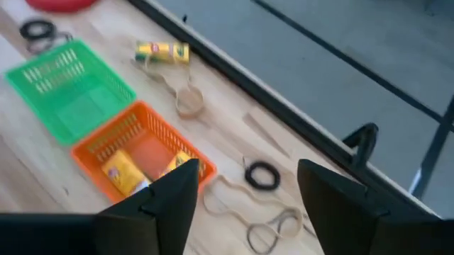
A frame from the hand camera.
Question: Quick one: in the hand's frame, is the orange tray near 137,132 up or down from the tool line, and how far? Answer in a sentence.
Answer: The gripper's vertical error to the orange tray near 137,132, expressed in its own frame, is 74 mm down.

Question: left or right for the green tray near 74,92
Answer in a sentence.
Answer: To line up with the green tray near 74,92, the gripper must shift left.

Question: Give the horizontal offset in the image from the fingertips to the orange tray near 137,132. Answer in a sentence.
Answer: The side offset from the fingertips to the orange tray near 137,132 works out to 149 mm to the left.

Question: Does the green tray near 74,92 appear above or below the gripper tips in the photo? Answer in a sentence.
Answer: The green tray near 74,92 appears above the gripper tips in the photo.

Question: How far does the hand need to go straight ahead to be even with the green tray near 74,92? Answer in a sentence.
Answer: Counting only the direction the gripper points, the green tray near 74,92 is ahead of the jaw tips by 281 mm.

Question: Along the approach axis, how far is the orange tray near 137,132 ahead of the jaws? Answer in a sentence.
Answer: To be level with the orange tray near 137,132, the gripper must still advance 235 mm.

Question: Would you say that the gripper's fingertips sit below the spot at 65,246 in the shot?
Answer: No.

